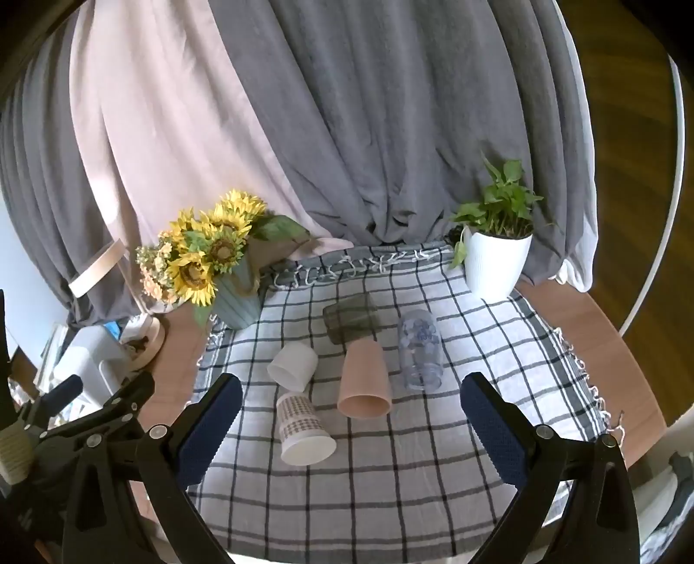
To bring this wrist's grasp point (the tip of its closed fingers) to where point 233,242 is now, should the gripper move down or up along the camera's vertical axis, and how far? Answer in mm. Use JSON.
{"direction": "up", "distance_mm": 128}

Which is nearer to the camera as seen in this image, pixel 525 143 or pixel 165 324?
pixel 525 143

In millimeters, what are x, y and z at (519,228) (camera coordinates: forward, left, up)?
(423, -321, 132)

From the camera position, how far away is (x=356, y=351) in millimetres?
398

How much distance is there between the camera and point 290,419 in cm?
32.3

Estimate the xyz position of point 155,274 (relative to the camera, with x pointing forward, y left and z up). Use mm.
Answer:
(379, 345, 42)

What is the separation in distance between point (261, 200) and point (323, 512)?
22.58 inches

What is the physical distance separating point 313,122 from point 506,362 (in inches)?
21.43

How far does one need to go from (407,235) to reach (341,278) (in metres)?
0.19

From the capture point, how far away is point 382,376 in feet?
1.18

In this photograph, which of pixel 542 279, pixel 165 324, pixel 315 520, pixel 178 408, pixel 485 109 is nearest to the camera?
pixel 315 520

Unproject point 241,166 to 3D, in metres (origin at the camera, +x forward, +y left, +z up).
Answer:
(0.470, 0.226, 0.271)

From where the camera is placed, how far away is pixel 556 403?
0.30 m

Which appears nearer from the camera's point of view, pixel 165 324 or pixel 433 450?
pixel 433 450

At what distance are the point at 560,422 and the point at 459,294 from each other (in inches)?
13.15

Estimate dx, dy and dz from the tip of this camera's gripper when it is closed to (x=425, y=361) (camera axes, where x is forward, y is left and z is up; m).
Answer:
(0.230, -0.103, -0.053)

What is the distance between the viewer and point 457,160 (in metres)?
0.50

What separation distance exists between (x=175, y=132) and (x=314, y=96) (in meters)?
0.31

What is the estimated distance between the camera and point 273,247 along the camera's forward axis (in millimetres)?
626

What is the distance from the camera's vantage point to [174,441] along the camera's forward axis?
0.201 feet

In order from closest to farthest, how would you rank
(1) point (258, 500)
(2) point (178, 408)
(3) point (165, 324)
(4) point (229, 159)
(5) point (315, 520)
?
(5) point (315, 520)
(1) point (258, 500)
(2) point (178, 408)
(4) point (229, 159)
(3) point (165, 324)

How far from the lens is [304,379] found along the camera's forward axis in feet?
1.31

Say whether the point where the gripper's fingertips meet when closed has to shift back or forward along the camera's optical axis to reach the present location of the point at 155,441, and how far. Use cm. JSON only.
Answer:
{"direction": "back", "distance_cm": 7.2}

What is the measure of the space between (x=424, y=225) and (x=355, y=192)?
0.562 ft

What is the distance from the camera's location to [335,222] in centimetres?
66.1

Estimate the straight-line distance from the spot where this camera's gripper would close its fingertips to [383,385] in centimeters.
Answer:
23.8

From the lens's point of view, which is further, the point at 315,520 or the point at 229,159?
the point at 229,159
